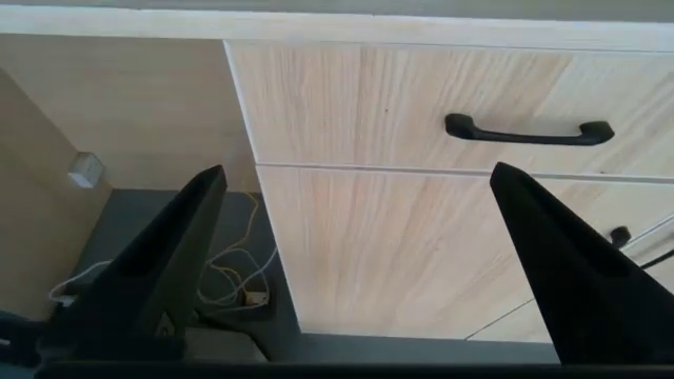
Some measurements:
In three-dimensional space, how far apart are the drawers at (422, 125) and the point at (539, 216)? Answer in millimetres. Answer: 214 mm
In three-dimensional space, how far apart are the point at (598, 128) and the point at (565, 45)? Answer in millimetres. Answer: 92 mm
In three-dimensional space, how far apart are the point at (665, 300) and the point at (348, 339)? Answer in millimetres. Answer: 940 mm
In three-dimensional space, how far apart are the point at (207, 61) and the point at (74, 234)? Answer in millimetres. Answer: 728 mm
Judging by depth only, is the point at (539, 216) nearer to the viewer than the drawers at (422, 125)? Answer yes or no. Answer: Yes
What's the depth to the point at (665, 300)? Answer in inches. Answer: Its depth is about 2.7 in.
